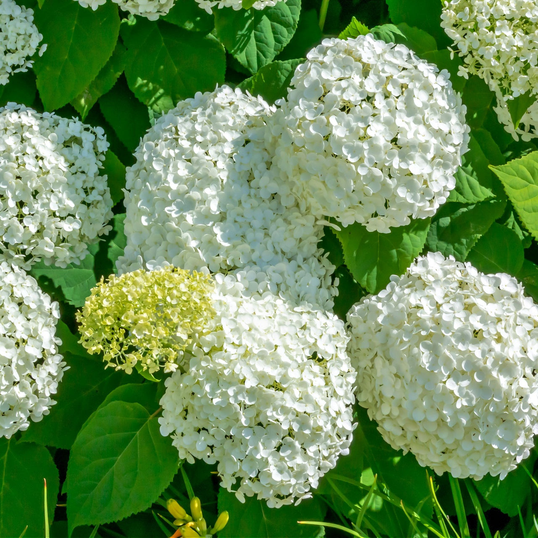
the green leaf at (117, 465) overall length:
0.140 m.
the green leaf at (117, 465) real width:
0.095 m.
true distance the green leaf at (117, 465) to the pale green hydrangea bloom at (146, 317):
0.169 m.
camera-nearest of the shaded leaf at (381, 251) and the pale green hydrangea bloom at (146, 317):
The pale green hydrangea bloom.
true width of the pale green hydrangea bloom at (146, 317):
0.120 m.
